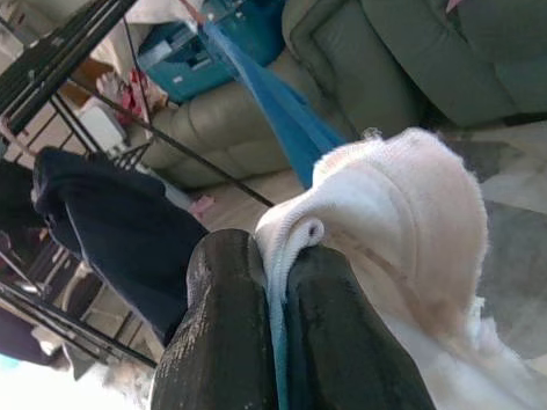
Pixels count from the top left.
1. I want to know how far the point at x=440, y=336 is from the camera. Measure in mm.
119 mm
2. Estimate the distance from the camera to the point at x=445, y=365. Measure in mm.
113 mm
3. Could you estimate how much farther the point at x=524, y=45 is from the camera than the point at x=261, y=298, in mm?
913 mm
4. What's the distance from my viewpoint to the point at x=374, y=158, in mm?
98 mm
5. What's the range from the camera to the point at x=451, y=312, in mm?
118 mm
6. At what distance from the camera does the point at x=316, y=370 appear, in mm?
61 mm
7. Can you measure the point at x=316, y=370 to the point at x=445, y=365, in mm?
65 mm
